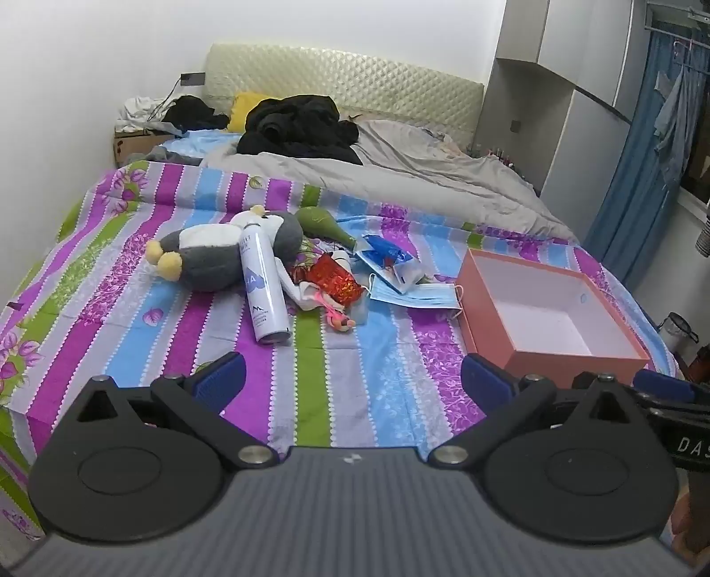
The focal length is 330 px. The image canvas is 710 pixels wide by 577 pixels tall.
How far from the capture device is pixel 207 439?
6.1 cm

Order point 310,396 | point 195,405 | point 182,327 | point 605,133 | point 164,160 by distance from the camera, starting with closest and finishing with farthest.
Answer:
point 195,405
point 310,396
point 182,327
point 164,160
point 605,133

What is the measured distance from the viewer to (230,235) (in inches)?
23.29

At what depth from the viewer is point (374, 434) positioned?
41.6cm

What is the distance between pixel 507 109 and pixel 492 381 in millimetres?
2582

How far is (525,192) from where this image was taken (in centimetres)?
131.6

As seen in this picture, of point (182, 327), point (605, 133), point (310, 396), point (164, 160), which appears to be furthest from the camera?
point (605, 133)

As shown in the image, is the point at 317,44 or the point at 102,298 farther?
the point at 317,44

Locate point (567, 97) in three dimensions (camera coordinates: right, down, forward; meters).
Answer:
(1.407, -1.199, 1.613)

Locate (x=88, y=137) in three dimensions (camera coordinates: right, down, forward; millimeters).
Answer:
(-1346, -723, 1165)

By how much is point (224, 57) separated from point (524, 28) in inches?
76.04

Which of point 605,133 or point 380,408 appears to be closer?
point 380,408

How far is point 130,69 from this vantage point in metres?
1.338

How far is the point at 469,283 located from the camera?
24.93 inches

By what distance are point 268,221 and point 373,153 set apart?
0.762 metres

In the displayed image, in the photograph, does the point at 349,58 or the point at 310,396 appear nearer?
the point at 310,396

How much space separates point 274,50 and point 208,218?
5.049 ft

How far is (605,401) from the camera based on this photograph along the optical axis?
0.233 ft

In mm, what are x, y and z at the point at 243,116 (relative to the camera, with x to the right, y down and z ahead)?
(-633, -939, 1674)

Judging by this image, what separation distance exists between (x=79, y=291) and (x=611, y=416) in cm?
77.7

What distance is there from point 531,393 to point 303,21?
2.324m

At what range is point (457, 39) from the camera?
177.9 centimetres

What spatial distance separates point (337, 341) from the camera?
558 millimetres
